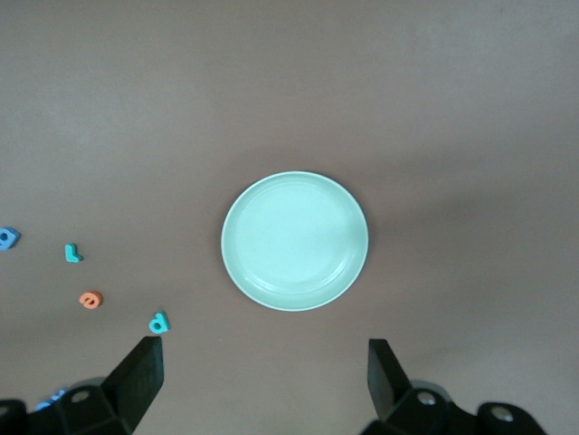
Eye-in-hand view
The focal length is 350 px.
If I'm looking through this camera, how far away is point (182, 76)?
Approx. 0.437 metres.
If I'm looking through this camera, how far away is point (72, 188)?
Approx. 0.467 metres.
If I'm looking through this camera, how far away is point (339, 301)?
Approx. 0.525 metres.
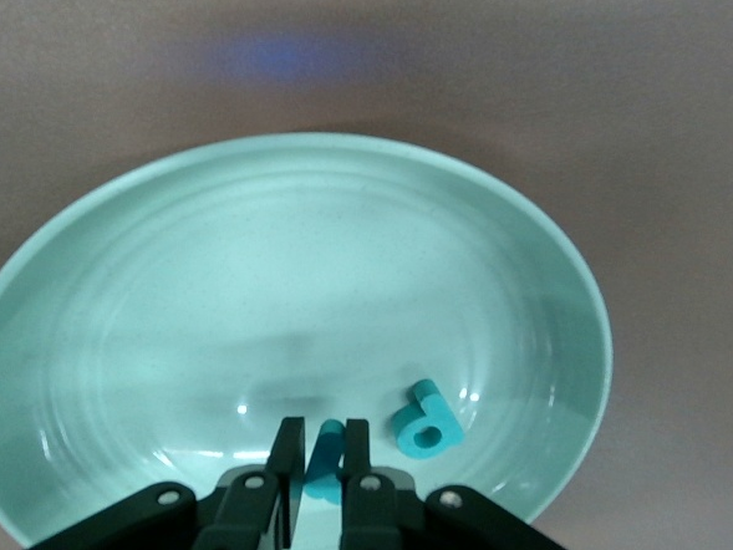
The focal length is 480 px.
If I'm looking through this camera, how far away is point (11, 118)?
Approx. 0.120 metres.
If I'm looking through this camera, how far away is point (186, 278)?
Approx. 0.141 metres.
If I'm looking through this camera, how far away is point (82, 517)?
Approx. 0.168 metres.
